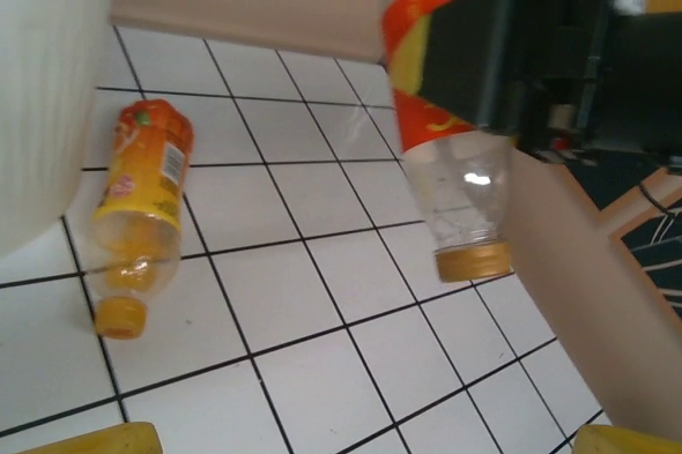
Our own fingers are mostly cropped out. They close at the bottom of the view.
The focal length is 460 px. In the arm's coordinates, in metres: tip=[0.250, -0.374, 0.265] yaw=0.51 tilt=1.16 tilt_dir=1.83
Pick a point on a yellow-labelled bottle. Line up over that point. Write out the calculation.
Yellow-labelled bottle: at (136, 233)
Going straight down, the gripper lands: below the picture
Error right in the picture ≈ -0.068 m
Error up in the picture ≈ 0.189 m
Picture right, in the arm's axes = (cos(yaw), sin(yaw)) = (cos(0.51), sin(0.51)) = (0.873, 0.488)
Picture up, in the arm's axes = (-sin(yaw), cos(yaw)) = (-0.488, 0.873)
Move = error right × picture right + error up × picture up = -0.068 × (0.873, 0.488) + 0.189 × (-0.488, 0.873) = (-0.152, 0.132) m
New position = tip + move = (0.250, -0.374) + (-0.152, 0.132) = (0.098, -0.242) m
Length of the move = √((-0.152)² + 0.132²) = 0.201 m
Lined up before moving (within 0.02 m)? 0.201 ≥ 0.02, so no
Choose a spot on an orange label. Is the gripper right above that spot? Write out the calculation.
Orange label: at (149, 164)
Going straight down, the gripper lands: below the picture
Error right in the picture ≈ -0.076 m
Error up in the picture ≈ 0.247 m
Picture right, in the arm's axes = (cos(yaw), sin(yaw)) = (cos(0.51), sin(0.51)) = (0.873, 0.488)
Picture up, in the arm's axes = (-sin(yaw), cos(yaw)) = (-0.488, 0.873)
Move = error right × picture right + error up × picture up = -0.076 × (0.873, 0.488) + 0.247 × (-0.488, 0.873) = (-0.187, 0.179) m
New position = tip + move = (0.250, -0.374) + (-0.187, 0.179) = (0.063, -0.195) m
Length of the move = √((-0.187)² + 0.179²) = 0.259 m
Lined up (within 0.02 m)? 0.259 ≥ 0.02, so no
